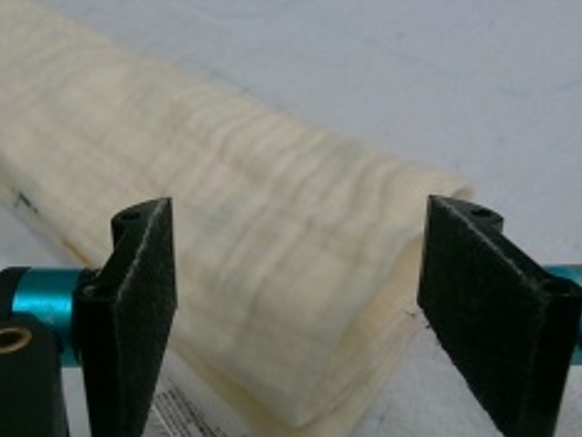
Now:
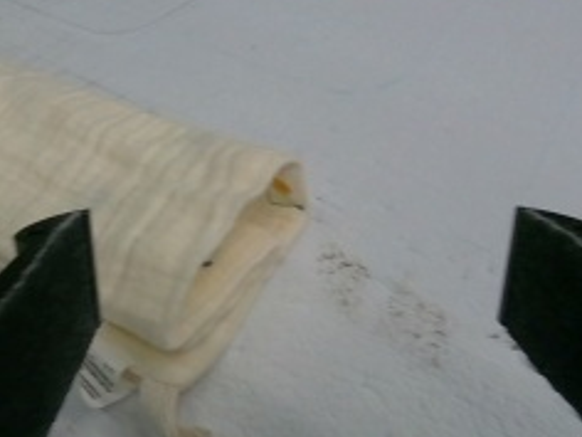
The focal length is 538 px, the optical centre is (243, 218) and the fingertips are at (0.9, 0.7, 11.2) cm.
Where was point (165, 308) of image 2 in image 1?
[298, 378]
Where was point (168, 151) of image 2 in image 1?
[304, 164]
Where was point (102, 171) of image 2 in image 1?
[225, 184]
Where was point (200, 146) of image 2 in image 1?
[344, 160]
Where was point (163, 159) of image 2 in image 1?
[299, 173]
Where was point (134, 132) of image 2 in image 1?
[264, 136]
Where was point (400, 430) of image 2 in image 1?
out of view
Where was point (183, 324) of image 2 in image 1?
[316, 390]
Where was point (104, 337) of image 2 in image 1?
[218, 389]
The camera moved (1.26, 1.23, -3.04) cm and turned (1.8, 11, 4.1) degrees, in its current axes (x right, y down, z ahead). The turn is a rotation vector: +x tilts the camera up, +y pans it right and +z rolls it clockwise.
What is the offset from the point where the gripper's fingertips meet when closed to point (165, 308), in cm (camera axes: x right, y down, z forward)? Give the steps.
In image 1: (298, 378)
Lens distortion: small
With the camera's turn undone = (298, 378) rotated by (-1.8, -11, -4.1) degrees = (207, 395)
Disparity in y = 395 − 308 = 87 px
Pixels from centre = 395 − 218 = 177 px
Depth = (focal length × move down − pixels from centre × move ahead) ÷ disparity = (538 × 1.23 − 177 × (-3.04)) ÷ 87 = (661.74 − (-538.08)) ÷ 87 = 1199.82 ÷ 87 = 13.8 cm
Right of the camera = (x − centre x) × depth ÷ focal length = (165 − 243) × 13.8 ÷ 538 = -2.0 cm
Down from the camera = (y − centre y) × depth ÷ focal length = (308 − 218) × 13.8 ÷ 538 = 2.3 cm
Offset = (right, down, depth) − fingertips = (-2.0, 2.3, 13.8) − (0.9, 0.7, 11.2) = (-2.9, 1.6, 2.6) cm
Between the fingers? no
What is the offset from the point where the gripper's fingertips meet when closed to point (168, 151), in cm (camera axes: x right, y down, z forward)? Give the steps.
In image 1: (304, 164)
Lens distortion: small
With the camera's turn undone = (304, 164) rotated by (-1.8, -11, -4.1) degrees = (197, 181)
Disparity in y = 181 − 151 = 30 px
Pixels from centre = 181 − 218 = -37 px
Depth = (focal length × move down − pixels from centre × move ahead) ÷ disparity = (538 × 1.23 − (-37) × (-3.04)) ÷ 30 = (661.74 − 112.48) ÷ 30 = 549.26 ÷ 30 = 18.3 cm
Right of the camera = (x − centre x) × depth ÷ focal length = (168 − 243) × 18.3 ÷ 538 = -2.6 cm
Down from the camera = (y − centre y) × depth ÷ focal length = (151 − 218) × 18.3 ÷ 538 = -2.3 cm
Offset = (right, down, depth) − fingertips = (-2.6, -2.3, 18.3) − (0.9, 0.7, 11.2) = (-3.5, -3.0, 7.1) cm
Between the fingers? no
